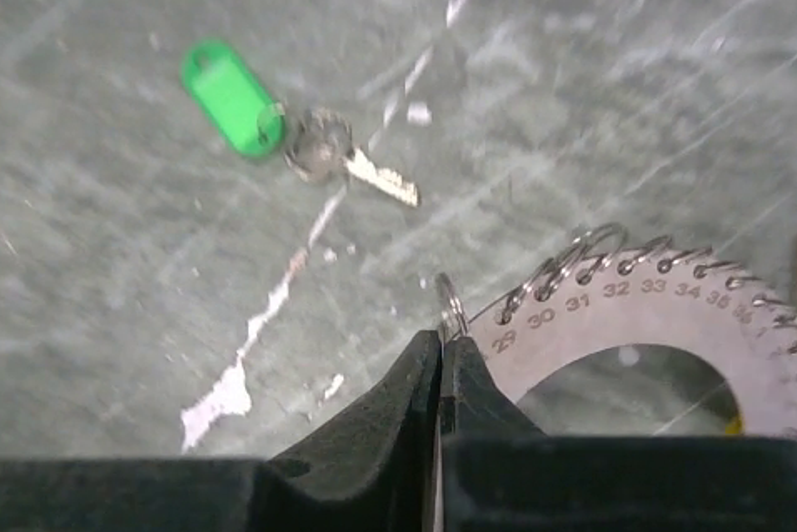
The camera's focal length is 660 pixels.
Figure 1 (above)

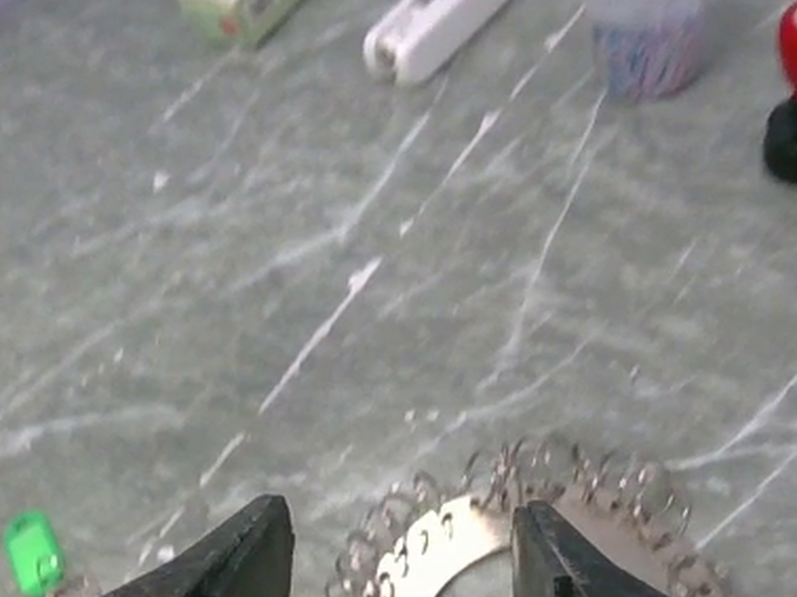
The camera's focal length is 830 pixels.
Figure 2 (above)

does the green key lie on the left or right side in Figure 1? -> left
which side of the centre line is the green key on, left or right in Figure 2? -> left
